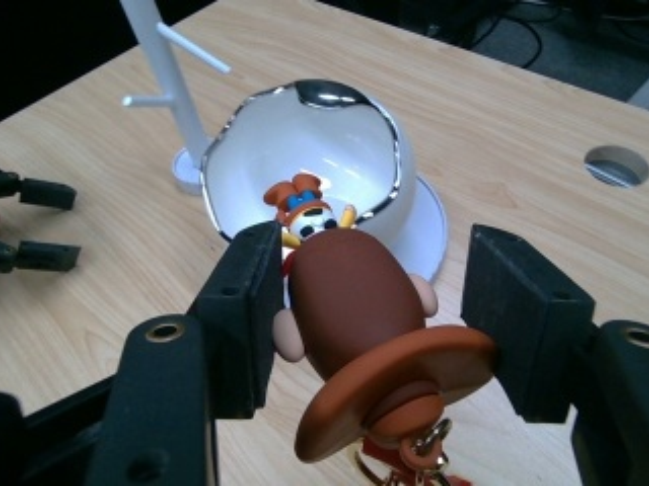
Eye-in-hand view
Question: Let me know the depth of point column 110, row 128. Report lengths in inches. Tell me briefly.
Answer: Measured from the camera, point column 110, row 128 is 18.4 in away.

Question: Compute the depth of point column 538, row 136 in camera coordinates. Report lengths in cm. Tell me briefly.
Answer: Point column 538, row 136 appears at a camera distance of 38.8 cm.

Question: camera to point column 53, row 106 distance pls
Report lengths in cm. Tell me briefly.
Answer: Seen from the camera, point column 53, row 106 lies at a depth of 50.6 cm.

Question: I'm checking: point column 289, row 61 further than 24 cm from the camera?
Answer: Yes.

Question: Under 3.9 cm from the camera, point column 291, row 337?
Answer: No.

